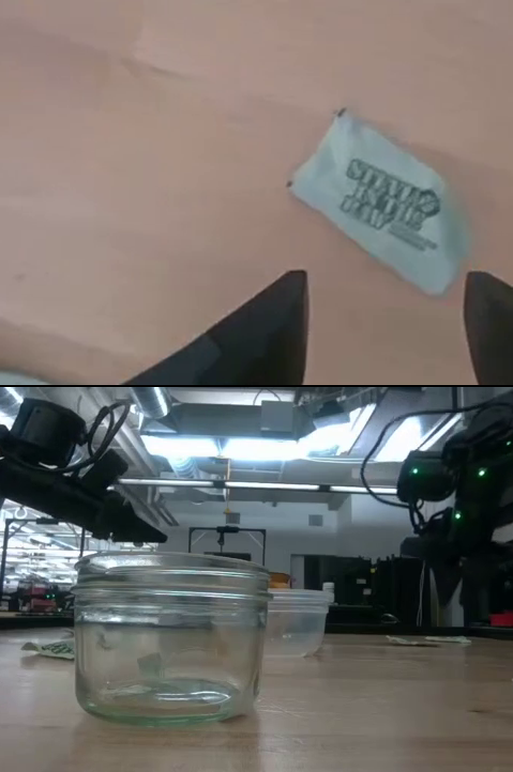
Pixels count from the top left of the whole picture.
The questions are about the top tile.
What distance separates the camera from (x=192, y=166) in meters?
0.17

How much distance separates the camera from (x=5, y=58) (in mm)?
177

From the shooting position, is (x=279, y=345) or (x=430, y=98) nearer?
(x=279, y=345)

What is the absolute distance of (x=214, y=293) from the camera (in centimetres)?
16.3

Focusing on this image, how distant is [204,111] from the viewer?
16.8 cm

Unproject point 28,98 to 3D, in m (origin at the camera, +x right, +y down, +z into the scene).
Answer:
(-0.073, -0.030, 0.175)

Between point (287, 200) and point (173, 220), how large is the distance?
0.04 metres

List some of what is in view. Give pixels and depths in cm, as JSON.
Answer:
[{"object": "sachet", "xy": [384, 205], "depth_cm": 15.8}]

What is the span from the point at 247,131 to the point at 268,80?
0.73 inches

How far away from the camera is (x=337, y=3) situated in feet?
0.54

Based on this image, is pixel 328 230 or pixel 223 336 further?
pixel 328 230

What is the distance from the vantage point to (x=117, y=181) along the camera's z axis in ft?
0.56

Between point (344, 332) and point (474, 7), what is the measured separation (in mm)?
116

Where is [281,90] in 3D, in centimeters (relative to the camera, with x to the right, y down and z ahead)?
(0.9, -3.3, 16.5)

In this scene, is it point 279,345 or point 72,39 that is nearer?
point 279,345

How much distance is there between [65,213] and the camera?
0.17m

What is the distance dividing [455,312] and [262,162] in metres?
0.08

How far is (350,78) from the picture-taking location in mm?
162
